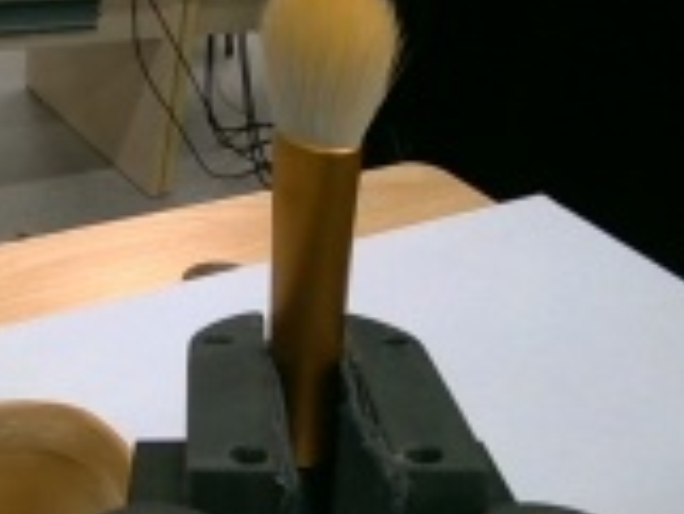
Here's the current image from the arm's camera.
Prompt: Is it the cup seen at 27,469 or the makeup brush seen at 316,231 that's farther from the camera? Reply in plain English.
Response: That would be the cup.

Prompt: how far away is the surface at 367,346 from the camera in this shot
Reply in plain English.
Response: It's 10.5 centimetres away.

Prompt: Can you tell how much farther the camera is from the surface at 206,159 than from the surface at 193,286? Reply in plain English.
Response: My estimate is 140.1 centimetres.

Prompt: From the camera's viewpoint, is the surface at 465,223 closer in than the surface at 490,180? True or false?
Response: true

